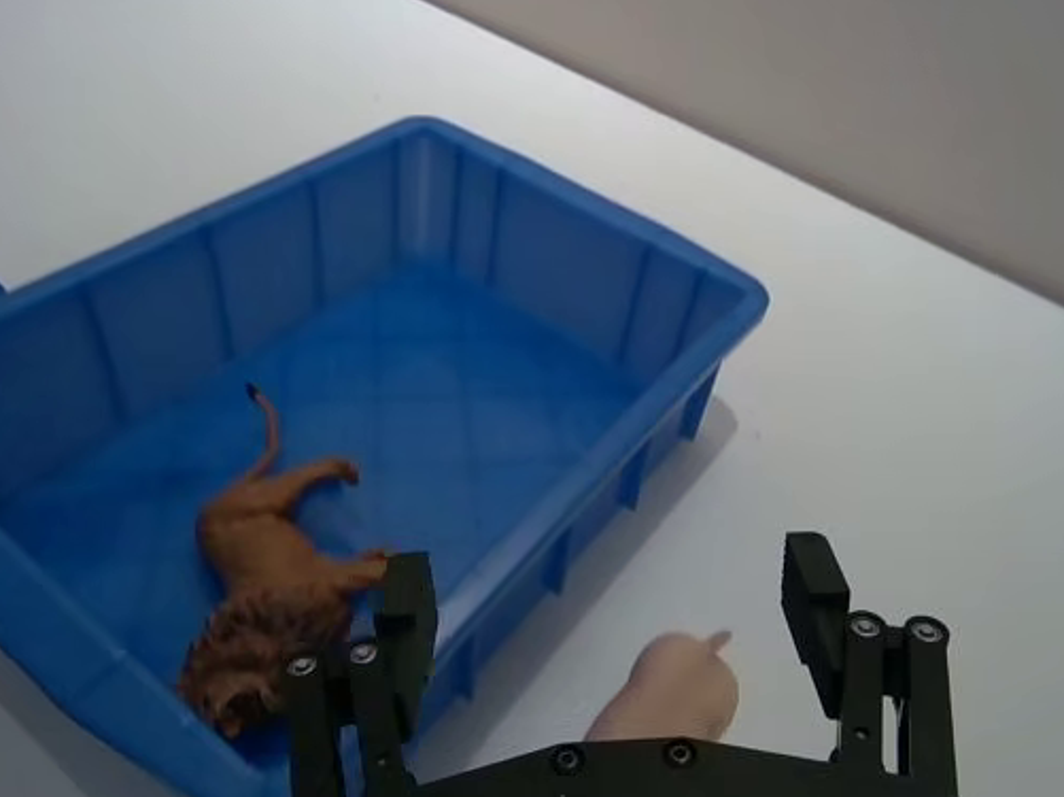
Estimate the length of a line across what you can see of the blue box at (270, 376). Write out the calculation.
True span ≈ 17.8 cm
Edge pixels: (119, 247), (534, 602)
Span in pixels = √((534 - 119)² + (602 - 247)²) = 546 px
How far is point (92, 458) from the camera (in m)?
0.290
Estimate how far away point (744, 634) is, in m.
0.290
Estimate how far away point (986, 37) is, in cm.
44.6
